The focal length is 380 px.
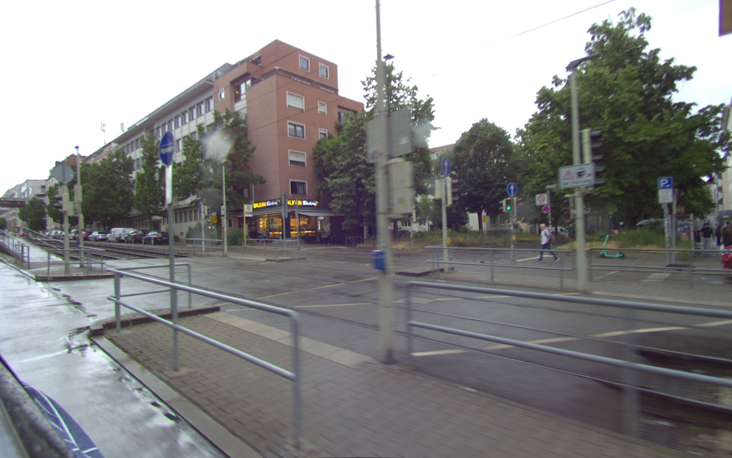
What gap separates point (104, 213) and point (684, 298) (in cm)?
6471

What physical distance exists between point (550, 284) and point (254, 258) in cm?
1470

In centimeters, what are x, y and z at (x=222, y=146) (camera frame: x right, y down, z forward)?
(-1253, -719, 3471)

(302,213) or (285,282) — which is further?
(302,213)

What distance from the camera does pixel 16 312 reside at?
7.25 metres

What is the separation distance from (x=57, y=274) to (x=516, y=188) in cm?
3755

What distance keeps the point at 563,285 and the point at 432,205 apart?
40.1 m

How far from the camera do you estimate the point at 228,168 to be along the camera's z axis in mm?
33538

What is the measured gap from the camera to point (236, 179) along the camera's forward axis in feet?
119

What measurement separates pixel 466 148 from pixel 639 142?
2132 cm

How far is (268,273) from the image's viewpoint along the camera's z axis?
1364 centimetres

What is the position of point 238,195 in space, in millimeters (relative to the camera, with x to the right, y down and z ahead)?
(-11734, -2979, 36735)

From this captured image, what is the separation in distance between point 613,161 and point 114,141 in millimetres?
73507

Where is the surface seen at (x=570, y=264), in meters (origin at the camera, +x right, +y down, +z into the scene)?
(8.90, 1.50, 16.08)

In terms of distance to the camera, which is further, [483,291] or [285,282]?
[285,282]

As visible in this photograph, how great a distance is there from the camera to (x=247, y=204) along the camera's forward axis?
38.3 m

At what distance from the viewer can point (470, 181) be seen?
38869 millimetres

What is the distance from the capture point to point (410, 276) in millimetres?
11726

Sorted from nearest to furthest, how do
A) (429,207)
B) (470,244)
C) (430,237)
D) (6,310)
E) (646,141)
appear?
(6,310)
(646,141)
(430,237)
(470,244)
(429,207)

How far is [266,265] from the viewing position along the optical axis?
16415 millimetres

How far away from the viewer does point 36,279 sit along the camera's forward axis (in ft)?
39.1

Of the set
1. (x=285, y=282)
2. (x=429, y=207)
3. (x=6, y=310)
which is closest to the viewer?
(x=6, y=310)

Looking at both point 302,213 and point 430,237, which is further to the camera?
point 302,213
